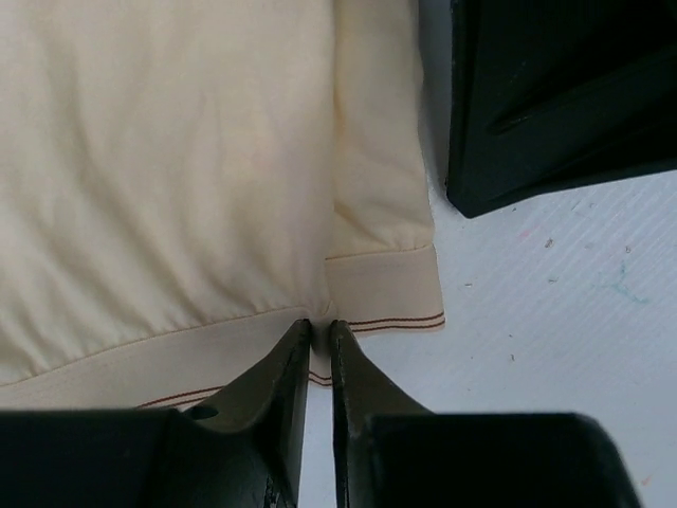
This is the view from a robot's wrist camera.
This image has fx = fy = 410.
Query: Which is the far one, the spot at [223, 398] or the spot at [61, 34]?
Result: spot at [61, 34]
Query: The spot at [249, 206] to the spot at [61, 34], how far (m)?
Result: 0.072
Query: Looking at this photo, is the spot at [180, 334] or the spot at [121, 173] farther from where the picture was taken?
Result: spot at [180, 334]
Query: What depth does the camera see the spot at [205, 155] at (m)?
Result: 0.132
Query: What is the direct line distance between the spot at [205, 155] and the spot at [121, 173] (m)?
Result: 0.028
Query: What depth does the camera see the spot at [249, 206] at (m)?
Result: 0.138
Query: Less than 0.05 m from the camera: is that where the spot at [143, 24] is? Return a boolean.
Result: False
